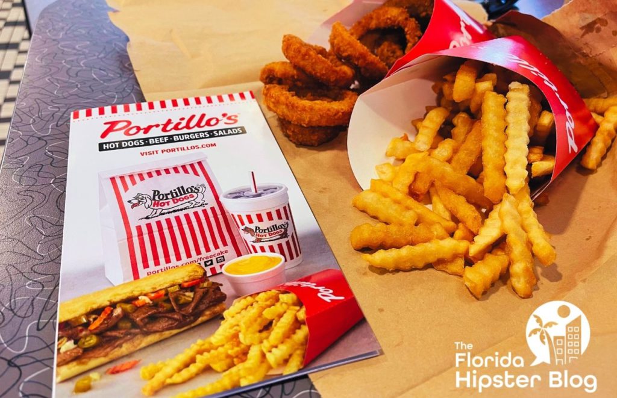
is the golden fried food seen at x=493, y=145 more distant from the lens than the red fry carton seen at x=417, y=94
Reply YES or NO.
NO
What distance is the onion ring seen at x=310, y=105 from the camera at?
It's roughly 49.2 cm from the lens.
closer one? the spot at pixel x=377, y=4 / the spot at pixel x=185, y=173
The nearer one is the spot at pixel x=185, y=173.
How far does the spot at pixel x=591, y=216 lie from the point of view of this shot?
44.5 cm or so.
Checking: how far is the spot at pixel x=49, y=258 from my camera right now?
40.6 cm from the camera.
